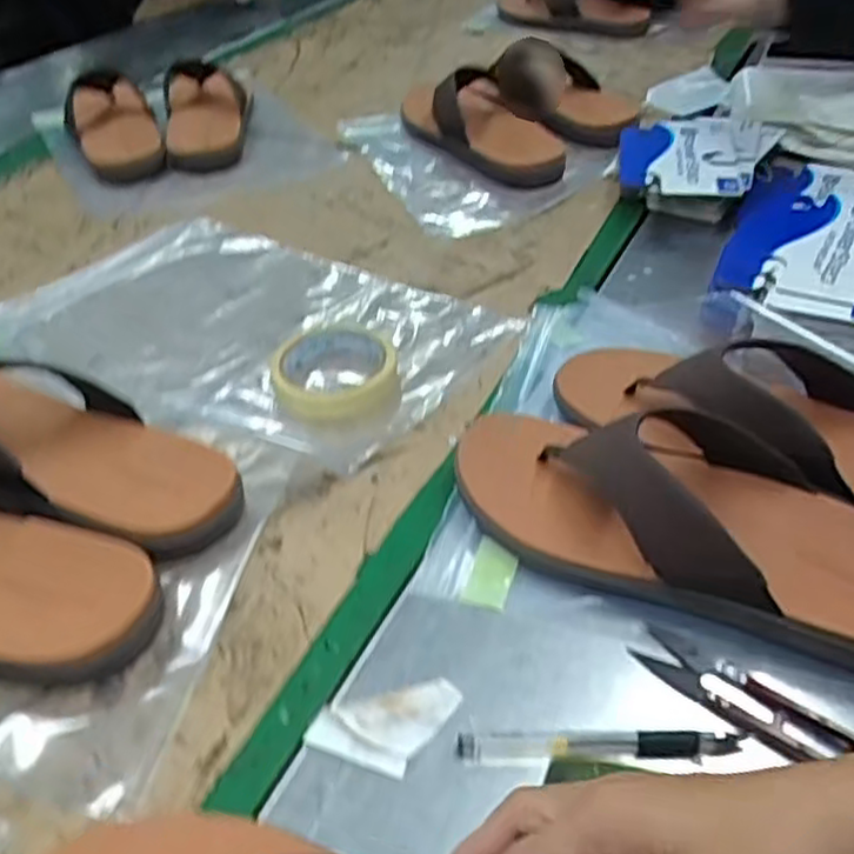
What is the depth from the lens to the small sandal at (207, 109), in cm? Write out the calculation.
Edge pixels: (201, 60), (201, 172)
Real span across the line of sight ≈ 14.3 cm
Apparent span = 172 − 60 = 112 px
Focal length ≈ 840 px
Distance = focal length × real span / apparent span = 840 × 14.3 / 112 = 107.2 cm
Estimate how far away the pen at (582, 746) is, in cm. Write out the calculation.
Edge pixels: (456, 748), (740, 742)
Real span across the line of sight ≈ 13.4 cm
Apparent span = √((740 − 456)² + (748 − 742)²) = 284 px
Distance = focal length × real span / apparent span = 840 × 13.4 / 284 = 39.6 cm
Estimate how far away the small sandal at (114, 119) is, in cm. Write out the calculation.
Edge pixels: (85, 72), (142, 179)
Real span across the line of sight ≈ 15.4 cm
Apparent span = √((142 − 85)² + (179 − 72)²) = 121 px
Distance = focal length × real span / apparent span = 840 × 15.4 / 121 = 106.9 cm
